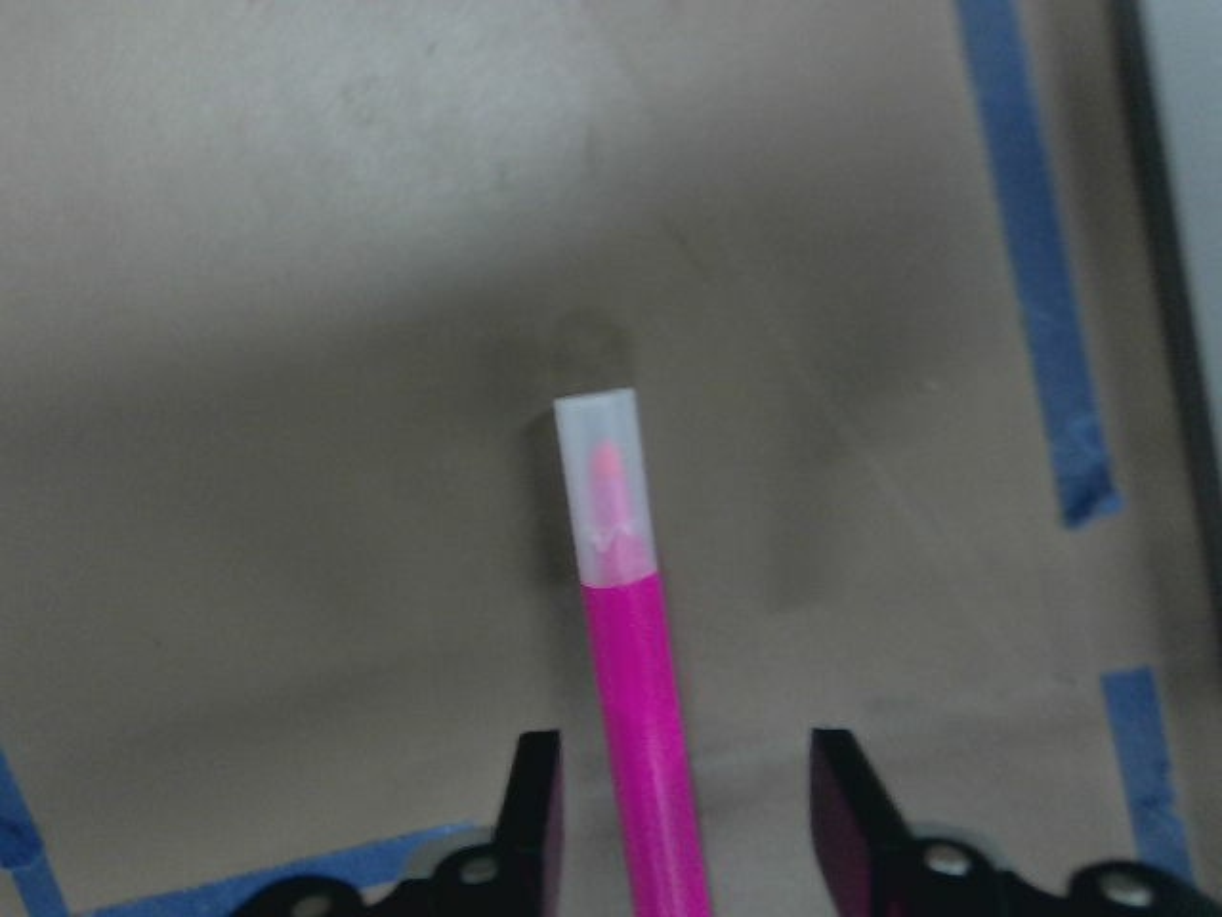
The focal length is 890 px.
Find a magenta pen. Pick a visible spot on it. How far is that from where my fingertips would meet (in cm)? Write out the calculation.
Where the fingertips would meet: pixel (684, 779), depth ≈ 16.0 cm
Magenta pen: pixel (600, 434), depth ≈ 16.7 cm
Forward = object depth − fingertip depth = 16.7 − 16.0 = 0.7 cm
Right of the fingertips ≈ -1.5 cm
Down from the fingertips ≈ -6.3 cm
Total distance = √(forward² + right² + down²) = √(0.7² + (-1.5)² + (-6.3)²) = 6.5 cm
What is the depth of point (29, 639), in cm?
19.2
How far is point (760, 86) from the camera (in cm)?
16.2
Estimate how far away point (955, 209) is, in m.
0.16
